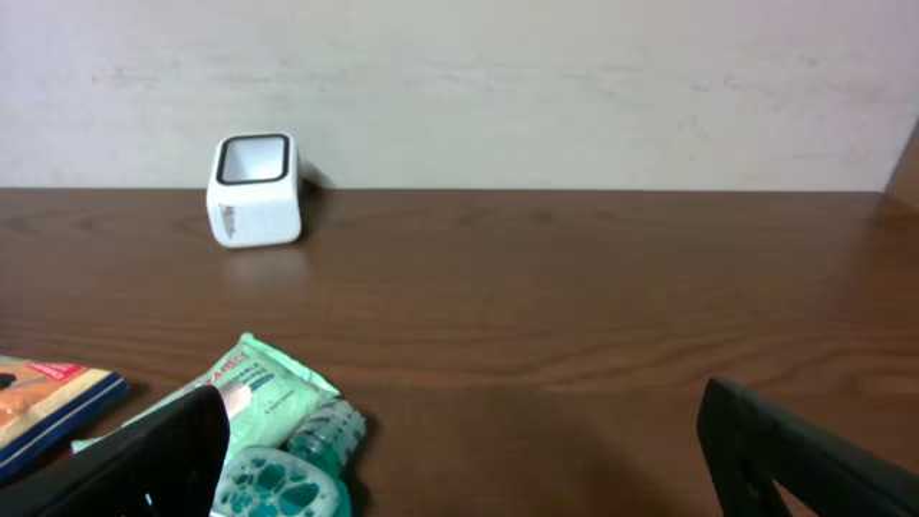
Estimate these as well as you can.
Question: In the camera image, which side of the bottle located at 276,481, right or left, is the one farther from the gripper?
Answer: Left

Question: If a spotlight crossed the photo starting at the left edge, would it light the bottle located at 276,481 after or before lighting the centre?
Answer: Before

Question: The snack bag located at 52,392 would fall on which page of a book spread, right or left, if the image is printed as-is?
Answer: Left

